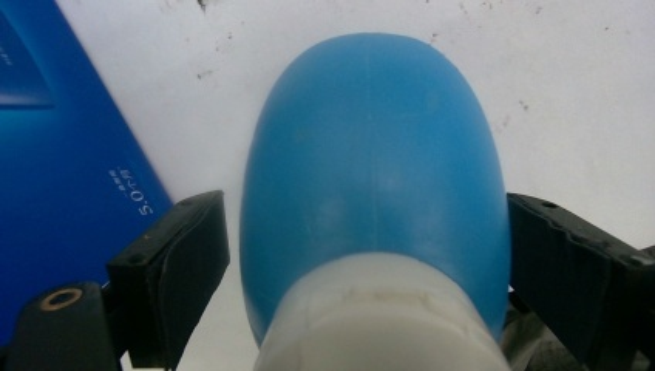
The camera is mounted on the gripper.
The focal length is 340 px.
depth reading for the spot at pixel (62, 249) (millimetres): 153
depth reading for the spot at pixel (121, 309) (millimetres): 61
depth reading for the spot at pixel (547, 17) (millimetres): 189
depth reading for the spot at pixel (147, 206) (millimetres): 210
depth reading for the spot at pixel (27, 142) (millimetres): 154
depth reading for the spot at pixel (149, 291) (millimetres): 61
